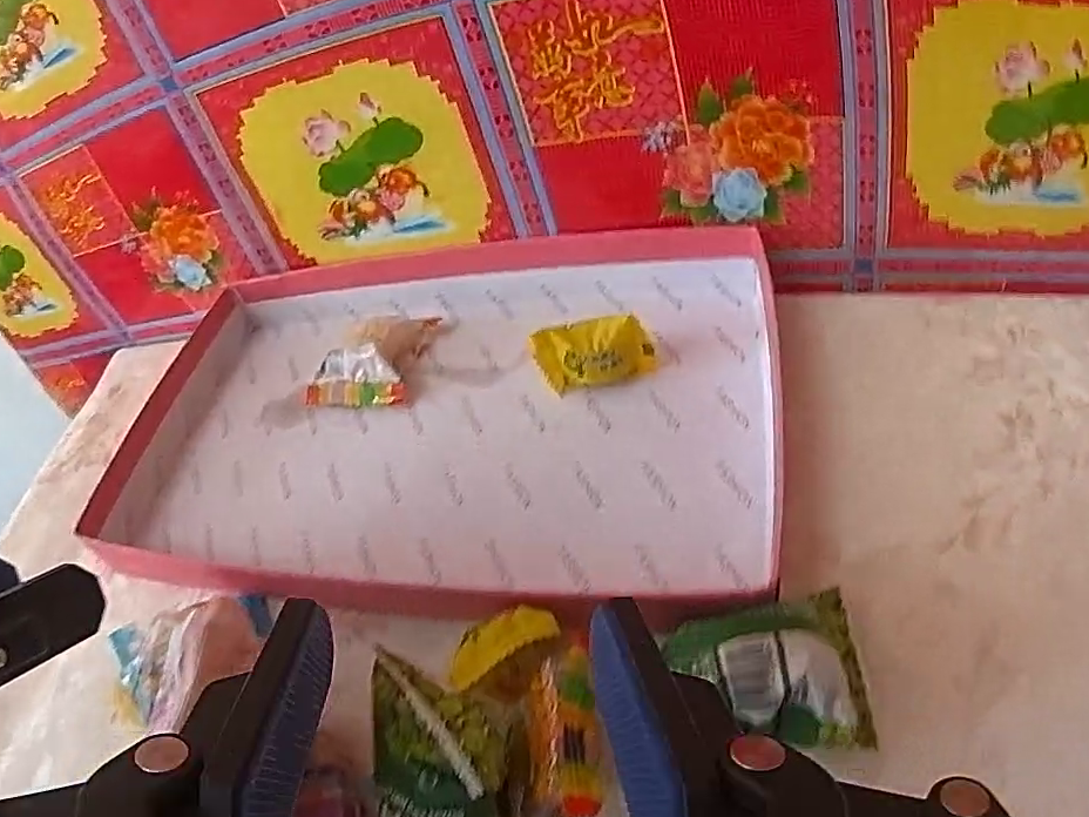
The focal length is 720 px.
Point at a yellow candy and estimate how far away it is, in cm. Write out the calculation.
Pixel: (594, 356)
Edges: (536, 365), (655, 340)
Span in the image = sqrt((655 - 536)**2 + (365 - 340)**2) = 122 px
Actual span ~ 4.7 cm
Distance from the camera = focal length * actual span / span in the image = 720 * 4.7 / 122 = 27.7 cm
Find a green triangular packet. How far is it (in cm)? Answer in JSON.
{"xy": [441, 758], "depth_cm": 16.4}
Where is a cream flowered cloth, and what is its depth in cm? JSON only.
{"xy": [1028, 535], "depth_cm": 18.1}
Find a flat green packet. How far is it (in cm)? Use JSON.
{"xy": [782, 682], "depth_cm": 15.6}
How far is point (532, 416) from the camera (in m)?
0.288
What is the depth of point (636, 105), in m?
0.256
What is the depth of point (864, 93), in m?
0.220
